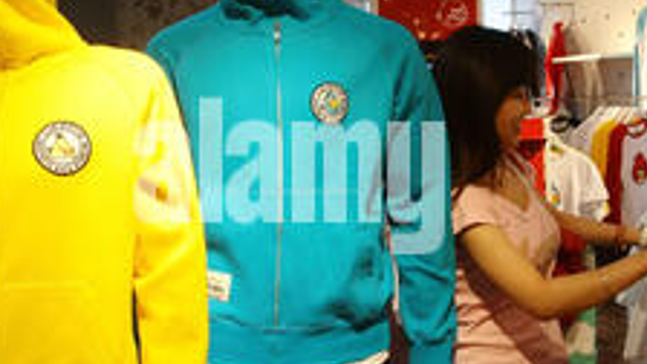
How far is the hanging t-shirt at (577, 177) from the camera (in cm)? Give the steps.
Endpoints: (550, 134), (602, 219)
Real size: about 43.0 cm
Apparent size = sqrt((602 - 550)^2 + (219 - 134)^2) = 100 px
Focal length: about 850 px
Distance from the camera = focal length * real size / apparent size = 850 * 43.0 / 100 = 365.5 cm
